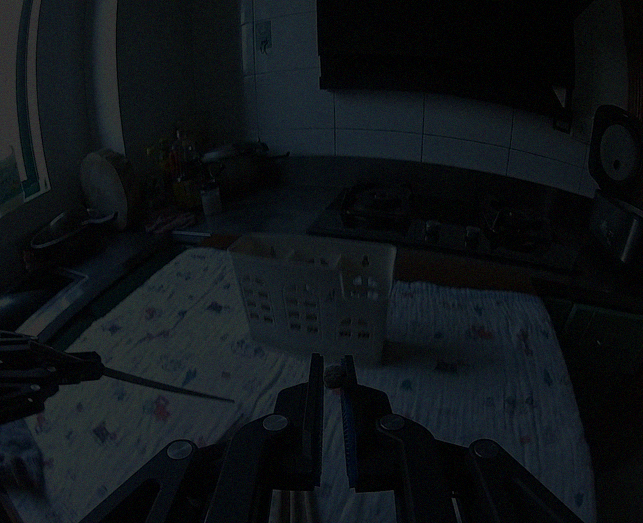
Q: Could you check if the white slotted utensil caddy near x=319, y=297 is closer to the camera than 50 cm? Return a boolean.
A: True
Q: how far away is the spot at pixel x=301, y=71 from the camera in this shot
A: About 102.2 cm.
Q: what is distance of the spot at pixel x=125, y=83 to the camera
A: About 81.4 cm.
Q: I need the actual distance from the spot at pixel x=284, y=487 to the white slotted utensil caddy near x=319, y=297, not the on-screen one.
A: About 27.7 cm.
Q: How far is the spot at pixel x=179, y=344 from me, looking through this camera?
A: About 42.0 cm.
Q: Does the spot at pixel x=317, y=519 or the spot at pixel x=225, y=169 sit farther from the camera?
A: The spot at pixel x=225, y=169.
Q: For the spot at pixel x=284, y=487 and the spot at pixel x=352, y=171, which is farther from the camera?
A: The spot at pixel x=352, y=171.
